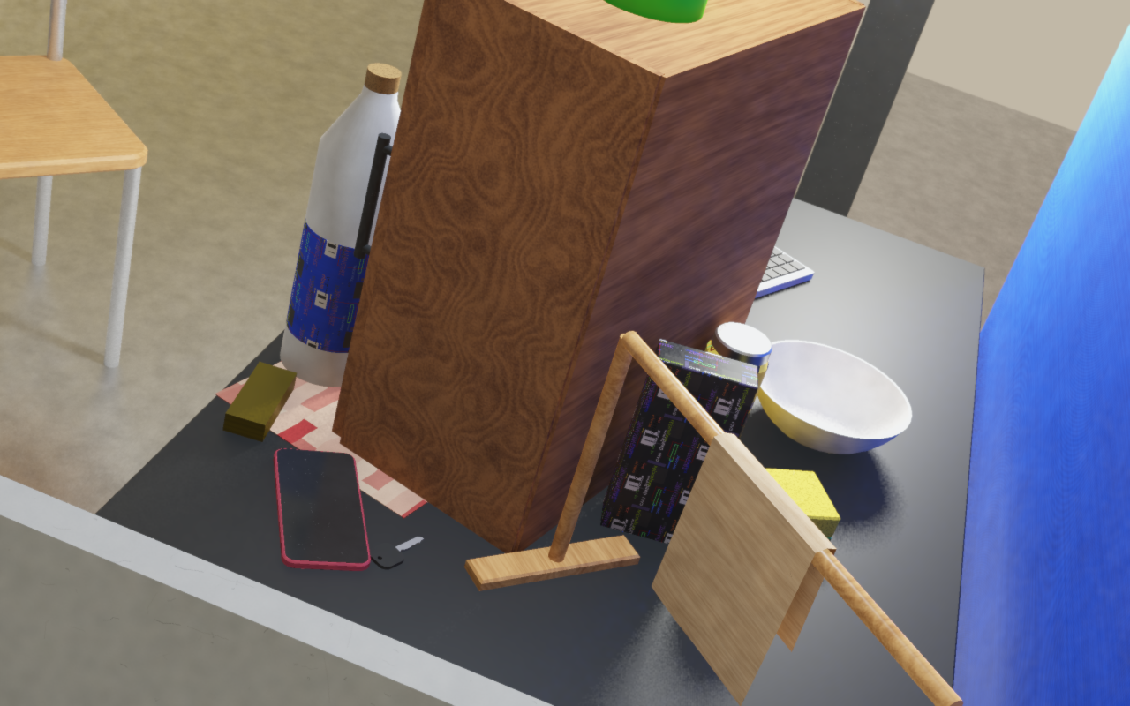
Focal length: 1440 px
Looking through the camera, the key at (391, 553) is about 4.0 ft away.
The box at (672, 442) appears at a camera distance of 4.1 ft.
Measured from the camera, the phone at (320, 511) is 4.0 ft away.
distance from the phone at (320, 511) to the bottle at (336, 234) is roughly 0.8 ft
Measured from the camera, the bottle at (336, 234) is 4.3 ft away.
